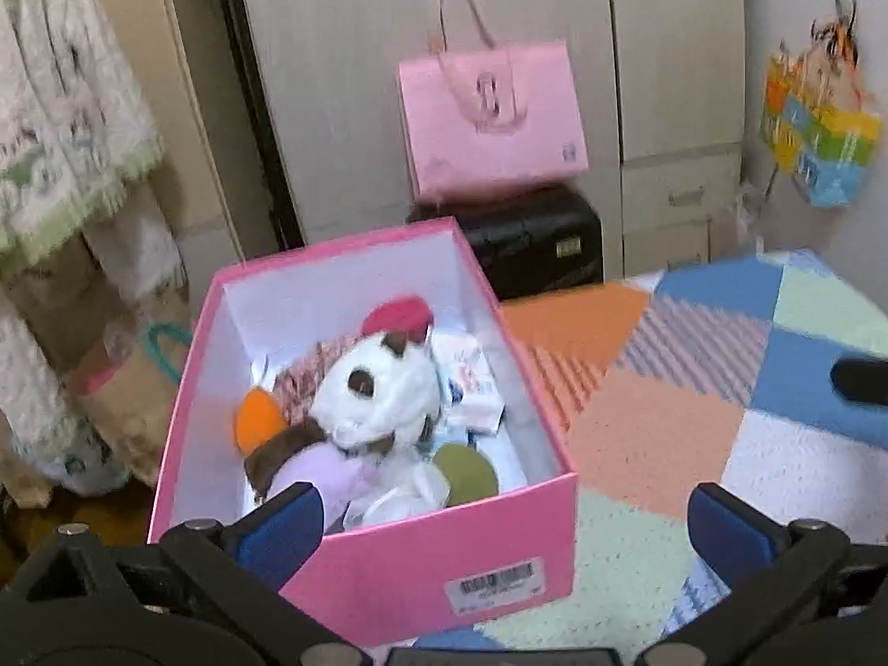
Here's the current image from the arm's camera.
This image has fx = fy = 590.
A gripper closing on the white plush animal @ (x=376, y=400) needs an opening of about 3 in.
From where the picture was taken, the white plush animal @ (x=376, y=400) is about 14 in away.
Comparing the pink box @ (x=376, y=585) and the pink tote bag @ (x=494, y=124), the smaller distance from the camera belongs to the pink box.
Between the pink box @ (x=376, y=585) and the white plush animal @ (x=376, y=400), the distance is 5 in.
